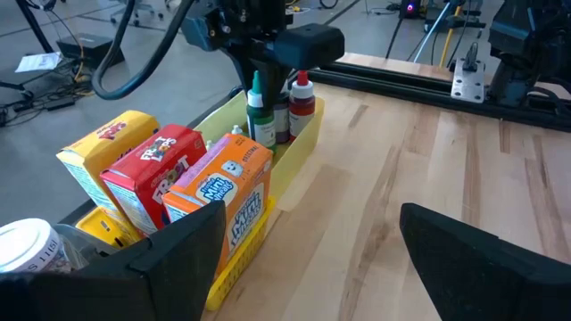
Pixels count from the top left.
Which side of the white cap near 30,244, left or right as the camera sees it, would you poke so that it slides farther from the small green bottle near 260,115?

Right

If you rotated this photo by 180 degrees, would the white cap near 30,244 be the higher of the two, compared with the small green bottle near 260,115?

Yes

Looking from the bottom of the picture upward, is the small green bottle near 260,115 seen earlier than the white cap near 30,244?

No

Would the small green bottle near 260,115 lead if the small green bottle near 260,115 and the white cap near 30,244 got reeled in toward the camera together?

No

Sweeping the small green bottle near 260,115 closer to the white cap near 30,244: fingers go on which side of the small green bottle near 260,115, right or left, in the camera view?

Right

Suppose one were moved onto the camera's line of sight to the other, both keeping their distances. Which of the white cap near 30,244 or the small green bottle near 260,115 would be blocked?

The small green bottle

